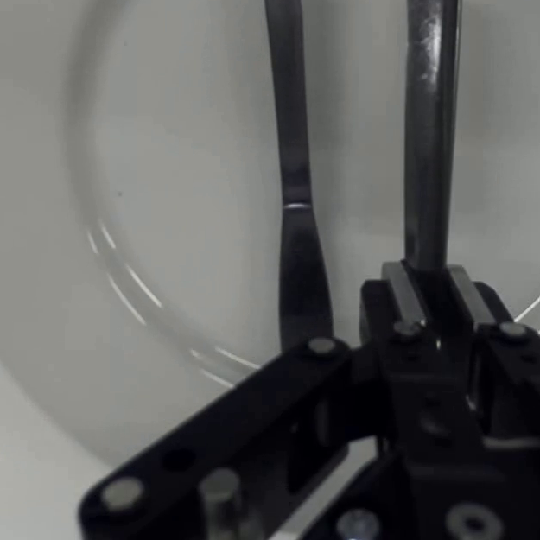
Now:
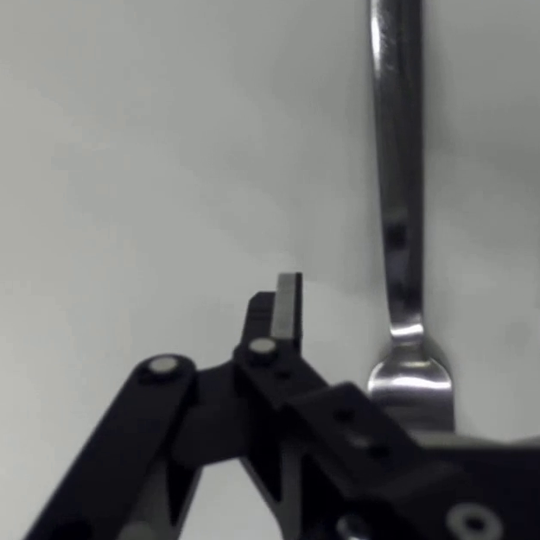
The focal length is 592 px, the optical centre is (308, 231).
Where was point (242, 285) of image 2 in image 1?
out of view
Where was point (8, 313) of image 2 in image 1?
out of view
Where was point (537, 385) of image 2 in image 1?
out of view
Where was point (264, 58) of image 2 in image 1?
out of view
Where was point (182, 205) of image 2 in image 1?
out of view
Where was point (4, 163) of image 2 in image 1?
out of view
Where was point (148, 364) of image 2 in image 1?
on the gripper
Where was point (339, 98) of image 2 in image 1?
out of view
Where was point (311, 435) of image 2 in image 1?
on the gripper
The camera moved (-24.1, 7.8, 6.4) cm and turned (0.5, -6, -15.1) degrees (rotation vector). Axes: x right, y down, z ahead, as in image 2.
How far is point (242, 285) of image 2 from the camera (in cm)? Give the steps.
Same point in image 1: out of view, so can't triangulate
Depth: about 18.5 cm
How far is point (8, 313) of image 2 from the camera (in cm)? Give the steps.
Same point in image 1: out of view, so can't triangulate
Depth: about 19.7 cm
